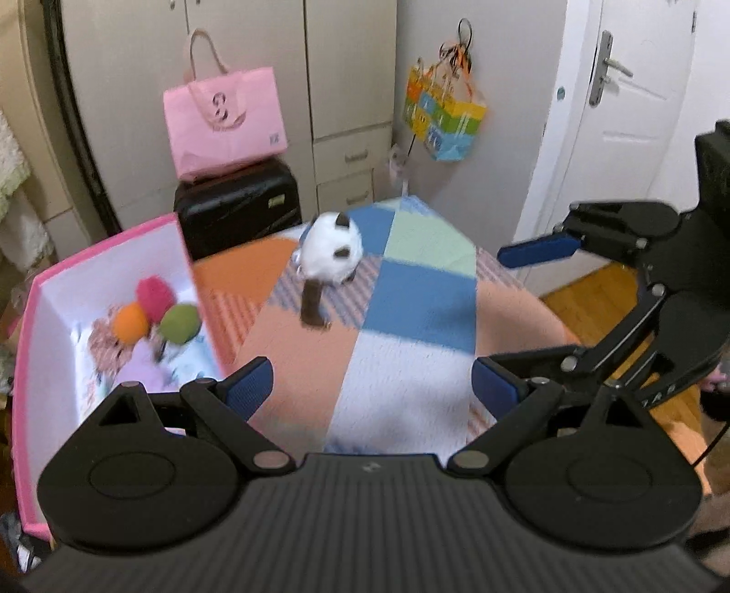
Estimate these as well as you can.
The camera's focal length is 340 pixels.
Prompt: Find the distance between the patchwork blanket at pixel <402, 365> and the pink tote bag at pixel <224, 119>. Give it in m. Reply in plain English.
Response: distance from the patchwork blanket at pixel <402, 365> to the pink tote bag at pixel <224, 119> is roughly 0.784 m

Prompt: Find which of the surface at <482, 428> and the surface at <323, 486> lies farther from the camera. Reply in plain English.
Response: For the surface at <482, 428> versus the surface at <323, 486>, the deeper object is the surface at <482, 428>.

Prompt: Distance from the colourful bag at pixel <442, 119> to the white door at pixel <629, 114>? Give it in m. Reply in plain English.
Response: The vector from the white door at pixel <629, 114> to the colourful bag at pixel <442, 119> has a length of 0.641 m.

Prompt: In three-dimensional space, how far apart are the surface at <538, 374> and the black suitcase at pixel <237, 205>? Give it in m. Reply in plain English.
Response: The vector from the surface at <538, 374> to the black suitcase at pixel <237, 205> has a length of 0.845 m.

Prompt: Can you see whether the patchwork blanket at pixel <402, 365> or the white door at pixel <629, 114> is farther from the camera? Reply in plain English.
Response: In this photo, of the patchwork blanket at pixel <402, 365> and the white door at pixel <629, 114>, the more distant one is the white door.

